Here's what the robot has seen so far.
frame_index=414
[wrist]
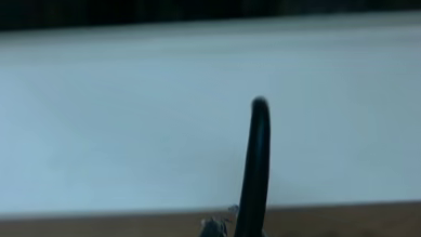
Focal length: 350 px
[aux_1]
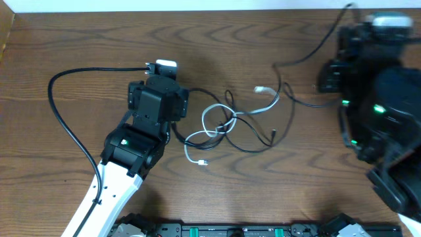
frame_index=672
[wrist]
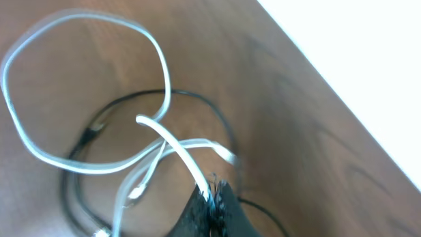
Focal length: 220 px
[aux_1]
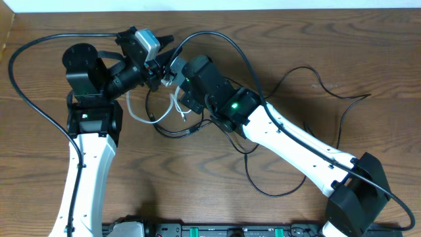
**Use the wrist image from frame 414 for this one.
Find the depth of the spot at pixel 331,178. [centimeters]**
68.3

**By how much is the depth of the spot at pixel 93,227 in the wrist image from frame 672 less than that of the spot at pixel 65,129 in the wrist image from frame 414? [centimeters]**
38.4

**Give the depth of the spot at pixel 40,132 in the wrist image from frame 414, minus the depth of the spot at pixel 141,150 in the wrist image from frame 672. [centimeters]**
34.3

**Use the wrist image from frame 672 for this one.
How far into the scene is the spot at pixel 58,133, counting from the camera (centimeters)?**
27.4

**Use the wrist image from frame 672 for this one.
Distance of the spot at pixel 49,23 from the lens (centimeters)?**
32.3

